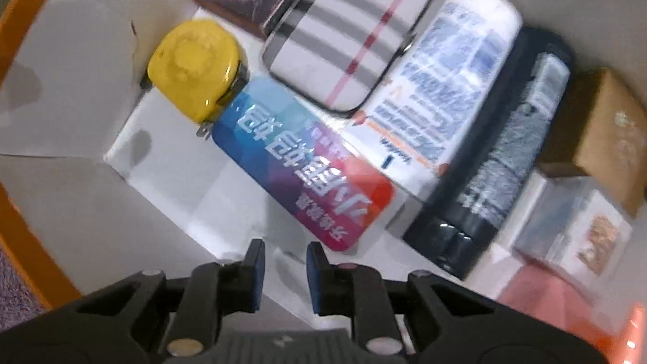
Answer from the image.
Suppose the dark blue bottle at column 505, row 154 got nudged directly away from the yellow tape measure. Would it move to the right or left in the image?
Right

If a robot asked for the item further left, in the camera's view, chose wrongly, which did it take, the yellow tape measure or the dark blue bottle at column 505, row 154?
The dark blue bottle

